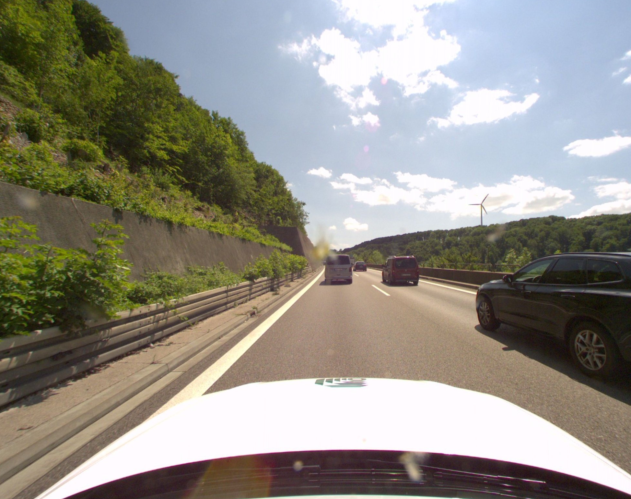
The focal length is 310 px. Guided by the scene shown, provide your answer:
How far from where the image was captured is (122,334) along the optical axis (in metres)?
4.78

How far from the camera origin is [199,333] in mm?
6362

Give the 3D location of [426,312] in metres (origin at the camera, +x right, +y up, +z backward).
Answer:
(3.29, -1.83, -9.01)

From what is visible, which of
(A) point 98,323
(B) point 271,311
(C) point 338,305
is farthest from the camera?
(C) point 338,305

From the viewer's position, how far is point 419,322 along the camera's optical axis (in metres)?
7.54

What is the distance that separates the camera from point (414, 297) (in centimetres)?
1277

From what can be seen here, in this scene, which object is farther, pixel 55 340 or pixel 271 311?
pixel 271 311

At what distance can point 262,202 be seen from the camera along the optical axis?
53.4 m

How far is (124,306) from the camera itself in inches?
179

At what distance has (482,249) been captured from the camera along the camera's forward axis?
2782cm

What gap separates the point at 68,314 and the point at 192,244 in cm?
831

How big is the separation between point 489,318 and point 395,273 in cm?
1221

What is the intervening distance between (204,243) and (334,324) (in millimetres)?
7698

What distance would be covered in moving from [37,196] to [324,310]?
23.2 ft

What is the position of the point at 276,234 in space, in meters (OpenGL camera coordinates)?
(-4.77, 1.83, -39.66)

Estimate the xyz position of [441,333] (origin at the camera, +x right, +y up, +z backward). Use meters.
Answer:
(2.61, -1.70, -6.25)

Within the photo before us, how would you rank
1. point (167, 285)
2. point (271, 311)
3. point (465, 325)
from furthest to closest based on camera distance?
point (271, 311), point (167, 285), point (465, 325)

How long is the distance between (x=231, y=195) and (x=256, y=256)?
66.6ft

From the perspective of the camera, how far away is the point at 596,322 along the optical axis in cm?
367

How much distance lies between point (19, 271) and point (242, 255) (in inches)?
556

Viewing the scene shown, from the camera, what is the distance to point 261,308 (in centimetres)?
1016

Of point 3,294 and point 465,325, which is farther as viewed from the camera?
point 465,325

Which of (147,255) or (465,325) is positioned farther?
(147,255)
